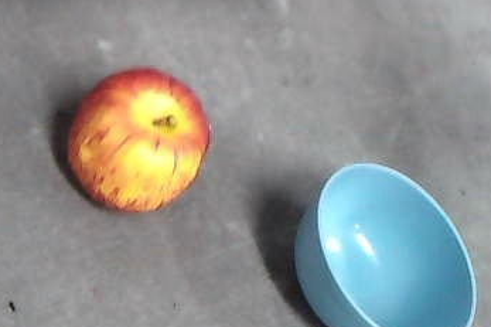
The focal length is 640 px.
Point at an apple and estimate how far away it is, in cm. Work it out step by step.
Location: (140, 133)
Opposite edges: (106, 204), (170, 75)
Size in the image = √((170 - 106)² + (204 - 75)²) = 144 px
Real size ≈ 7.8 cm
Distance = focal length × real size / size in the image = 640 × 7.8 / 144 = 34.7 cm
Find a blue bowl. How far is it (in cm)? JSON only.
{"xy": [385, 275], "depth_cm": 43.6}
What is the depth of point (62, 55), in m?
0.400
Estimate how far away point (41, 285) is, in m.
0.324
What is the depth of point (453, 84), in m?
0.623
